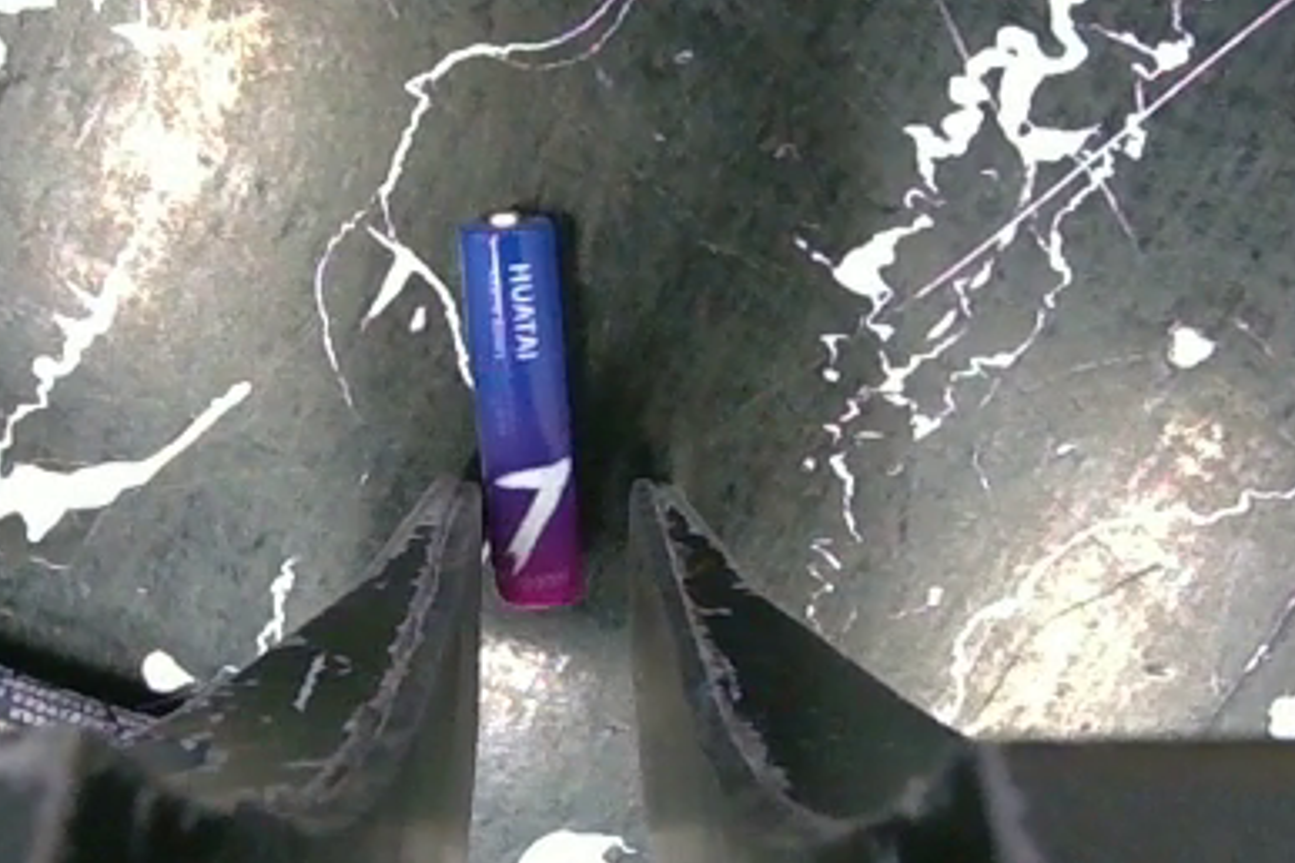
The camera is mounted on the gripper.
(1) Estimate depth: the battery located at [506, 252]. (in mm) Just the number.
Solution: 137
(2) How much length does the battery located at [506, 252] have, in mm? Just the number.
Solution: 44
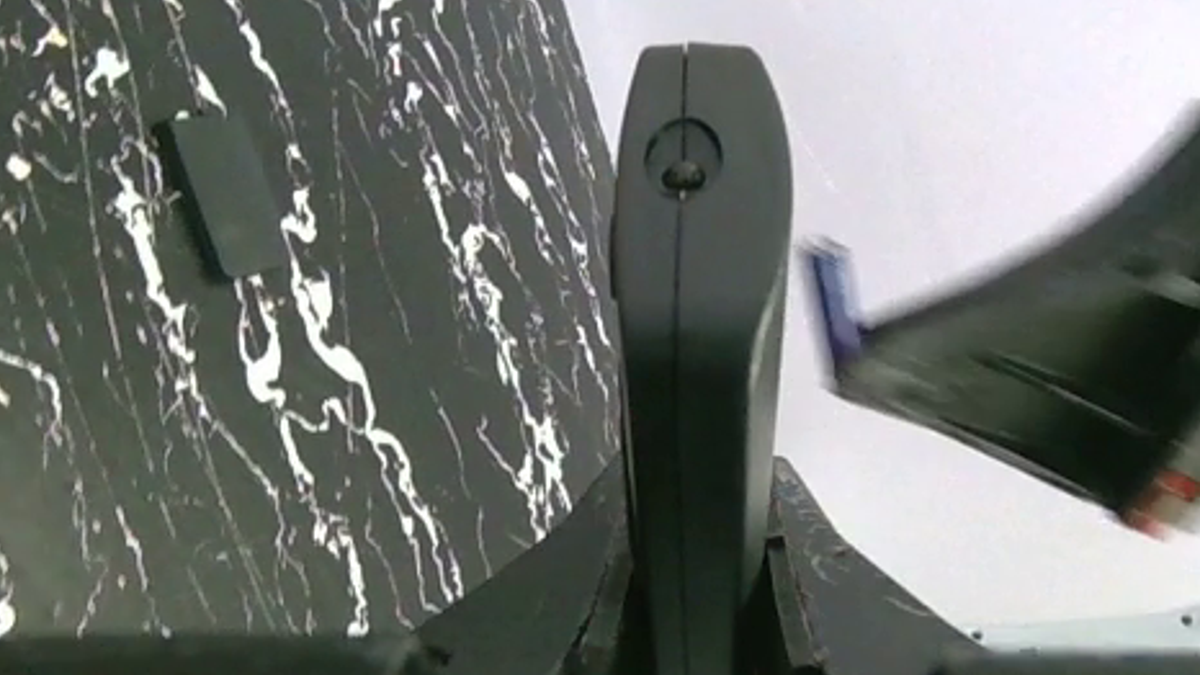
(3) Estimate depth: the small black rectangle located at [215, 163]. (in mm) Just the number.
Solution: 347
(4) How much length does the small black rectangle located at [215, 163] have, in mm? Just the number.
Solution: 57
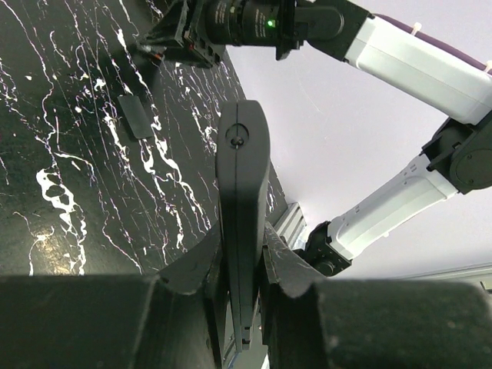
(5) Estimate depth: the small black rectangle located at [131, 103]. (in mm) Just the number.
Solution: 383
